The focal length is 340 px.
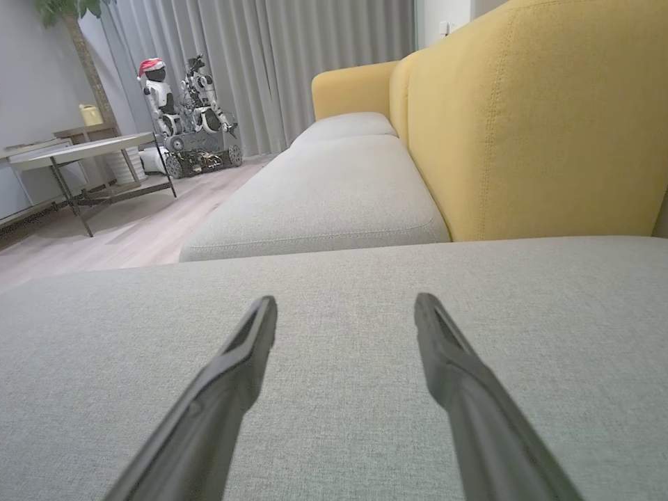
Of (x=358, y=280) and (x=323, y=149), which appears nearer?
(x=358, y=280)

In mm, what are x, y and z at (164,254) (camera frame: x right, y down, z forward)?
(-777, 19, 1585)

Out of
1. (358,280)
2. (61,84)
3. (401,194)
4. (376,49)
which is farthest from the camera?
(376,49)

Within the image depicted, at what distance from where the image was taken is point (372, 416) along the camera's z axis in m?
0.226

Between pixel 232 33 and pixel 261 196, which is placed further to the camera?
pixel 232 33

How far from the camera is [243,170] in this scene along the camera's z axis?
320.9 cm

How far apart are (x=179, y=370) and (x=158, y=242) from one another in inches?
64.36

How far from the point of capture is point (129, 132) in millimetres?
3675

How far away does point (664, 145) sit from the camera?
0.480 m

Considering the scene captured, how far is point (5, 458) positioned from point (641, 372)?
47.2 cm

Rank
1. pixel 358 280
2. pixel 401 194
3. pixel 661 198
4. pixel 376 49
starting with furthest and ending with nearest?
pixel 376 49
pixel 401 194
pixel 661 198
pixel 358 280

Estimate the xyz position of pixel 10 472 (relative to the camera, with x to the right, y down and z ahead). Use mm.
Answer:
(-233, 159, 226)

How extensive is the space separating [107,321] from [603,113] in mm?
687

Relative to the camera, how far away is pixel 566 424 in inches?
7.96

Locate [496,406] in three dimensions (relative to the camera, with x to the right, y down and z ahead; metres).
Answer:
(0.033, 0.031, 0.065)

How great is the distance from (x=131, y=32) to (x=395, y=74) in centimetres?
293.0

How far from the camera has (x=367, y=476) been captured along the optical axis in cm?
19.2

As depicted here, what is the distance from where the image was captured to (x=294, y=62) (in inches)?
137.85

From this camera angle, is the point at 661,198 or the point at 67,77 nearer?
the point at 661,198

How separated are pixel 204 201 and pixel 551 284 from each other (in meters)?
2.352

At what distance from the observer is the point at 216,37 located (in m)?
3.458

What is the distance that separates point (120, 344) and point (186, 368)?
0.319 feet

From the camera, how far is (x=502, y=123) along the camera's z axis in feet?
1.656
